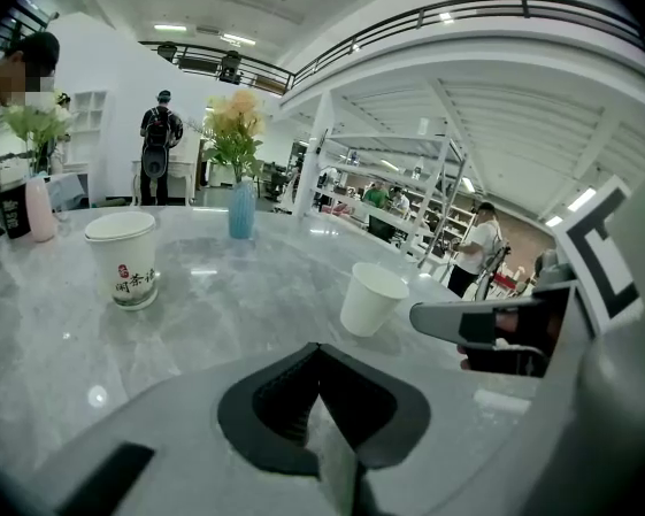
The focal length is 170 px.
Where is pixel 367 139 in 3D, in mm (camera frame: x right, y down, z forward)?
(569, -1497, 1917)

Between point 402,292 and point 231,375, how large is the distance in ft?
0.638

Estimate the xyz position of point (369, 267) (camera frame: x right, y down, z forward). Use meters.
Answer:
(0.062, 0.012, 0.224)

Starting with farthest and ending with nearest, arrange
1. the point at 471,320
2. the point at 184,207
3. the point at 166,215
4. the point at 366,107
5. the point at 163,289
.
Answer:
the point at 366,107, the point at 184,207, the point at 166,215, the point at 163,289, the point at 471,320

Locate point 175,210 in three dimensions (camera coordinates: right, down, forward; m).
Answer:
(-0.412, -0.133, 0.391)

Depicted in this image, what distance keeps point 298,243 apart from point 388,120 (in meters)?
4.143

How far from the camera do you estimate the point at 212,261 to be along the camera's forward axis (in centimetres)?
25.5

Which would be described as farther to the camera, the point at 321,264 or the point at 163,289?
the point at 321,264

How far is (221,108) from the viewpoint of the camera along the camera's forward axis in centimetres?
22.7

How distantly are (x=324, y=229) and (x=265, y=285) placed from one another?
15.65 inches

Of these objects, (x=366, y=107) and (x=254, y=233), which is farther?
(x=366, y=107)

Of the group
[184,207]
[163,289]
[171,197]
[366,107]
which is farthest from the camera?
[366,107]

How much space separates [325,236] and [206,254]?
1.153 feet

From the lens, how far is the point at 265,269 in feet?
0.922

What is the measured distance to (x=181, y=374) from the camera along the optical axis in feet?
0.338

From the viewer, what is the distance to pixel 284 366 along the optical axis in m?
0.076

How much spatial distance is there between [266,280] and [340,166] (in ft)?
7.700

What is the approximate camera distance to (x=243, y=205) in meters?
0.324

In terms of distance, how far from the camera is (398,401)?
0.050 meters

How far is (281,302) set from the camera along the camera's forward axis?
0.222 meters

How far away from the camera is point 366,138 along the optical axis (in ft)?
6.189

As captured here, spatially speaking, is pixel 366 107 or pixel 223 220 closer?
pixel 223 220

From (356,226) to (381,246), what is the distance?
2282 millimetres
